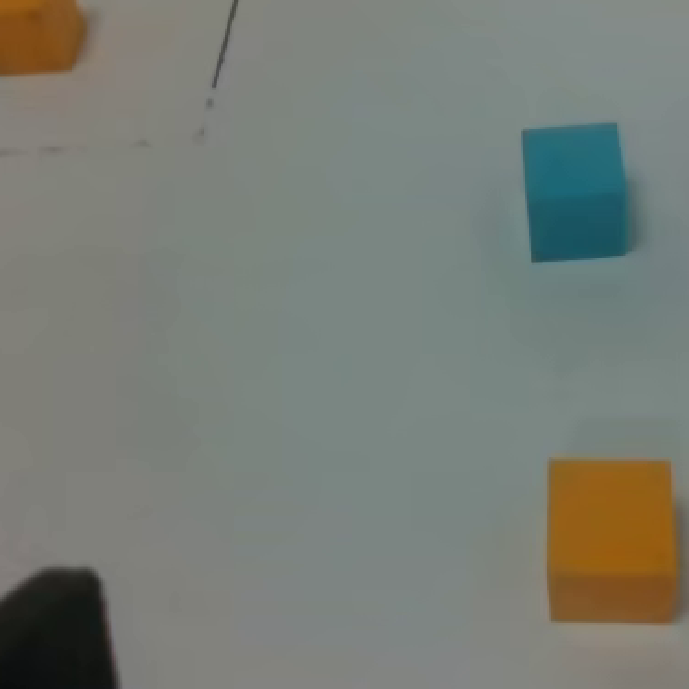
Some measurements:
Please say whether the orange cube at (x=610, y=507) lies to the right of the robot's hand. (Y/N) Y.
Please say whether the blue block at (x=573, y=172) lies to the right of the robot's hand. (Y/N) Y.
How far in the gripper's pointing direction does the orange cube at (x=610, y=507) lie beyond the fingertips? Something like 20.3 centimetres.
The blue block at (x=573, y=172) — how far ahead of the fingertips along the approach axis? The blue block at (x=573, y=172) is 33.8 centimetres ahead.
